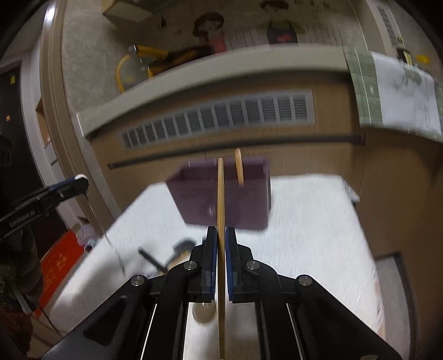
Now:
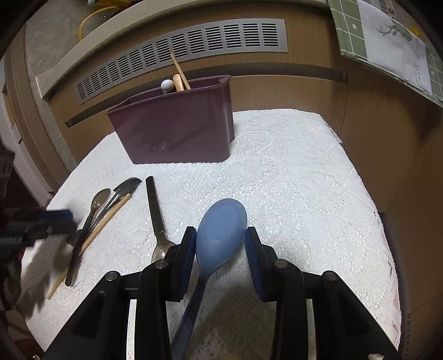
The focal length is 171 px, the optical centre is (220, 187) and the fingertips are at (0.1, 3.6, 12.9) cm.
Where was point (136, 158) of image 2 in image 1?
[188, 219]
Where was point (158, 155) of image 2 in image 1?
[207, 218]
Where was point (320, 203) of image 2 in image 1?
[331, 265]
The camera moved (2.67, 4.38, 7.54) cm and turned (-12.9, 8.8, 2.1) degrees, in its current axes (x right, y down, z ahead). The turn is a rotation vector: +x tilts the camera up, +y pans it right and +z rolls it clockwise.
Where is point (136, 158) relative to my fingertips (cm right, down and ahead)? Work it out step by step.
In image 1: (188, 219)
Lens distortion: too large to triangulate
Depth ≈ 25.9 cm
Right of the camera ≈ -14.2 cm
Down from the camera ≈ -4.9 cm
Offset = (right, down, depth) − fingertips = (-14.2, -4.9, 25.9) − (0.1, 3.6, 12.9) = (-14.3, -8.5, 13.0) cm
Between the fingers? no
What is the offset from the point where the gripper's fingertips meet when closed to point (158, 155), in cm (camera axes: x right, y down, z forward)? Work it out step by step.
In image 1: (207, 218)
Lens distortion: too large to triangulate
Depth ≈ 24.4 cm
Right of the camera ≈ -9.5 cm
Down from the camera ≈ -4.9 cm
Offset = (right, down, depth) − fingertips = (-9.5, -4.9, 24.4) − (0.1, 3.6, 12.9) = (-9.6, -8.5, 11.5) cm
Between the fingers? no
